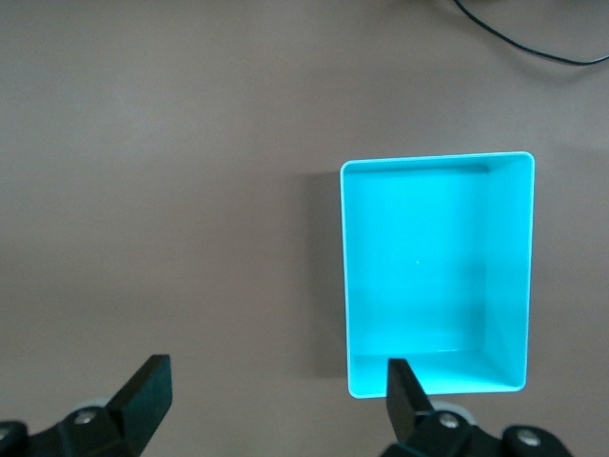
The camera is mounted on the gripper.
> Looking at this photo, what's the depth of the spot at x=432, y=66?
0.539 m
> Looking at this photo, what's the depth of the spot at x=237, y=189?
0.569 m
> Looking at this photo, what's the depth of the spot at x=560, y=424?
0.615 m
